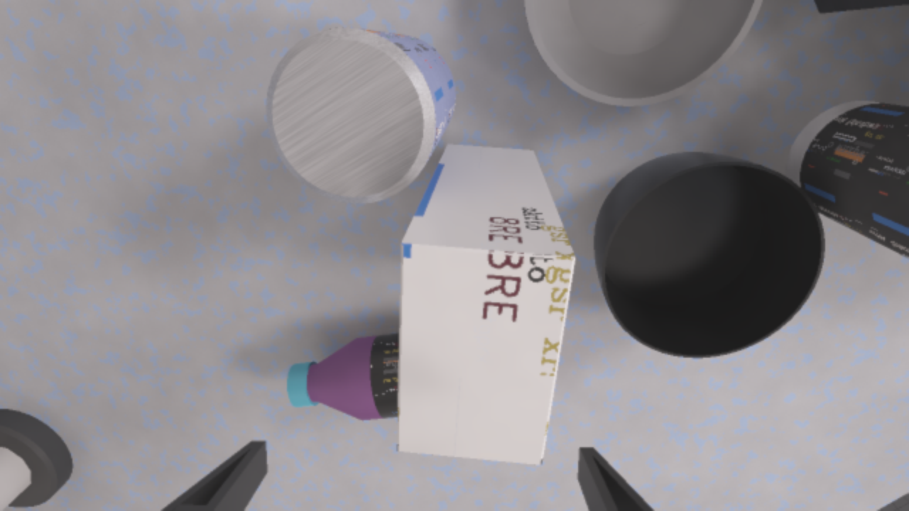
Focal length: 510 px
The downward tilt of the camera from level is 68°.
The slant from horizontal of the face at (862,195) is 90°.
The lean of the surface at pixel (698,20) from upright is 62°.
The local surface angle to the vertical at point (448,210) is 0°.
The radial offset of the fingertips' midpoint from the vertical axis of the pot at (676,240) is 13.6 cm.
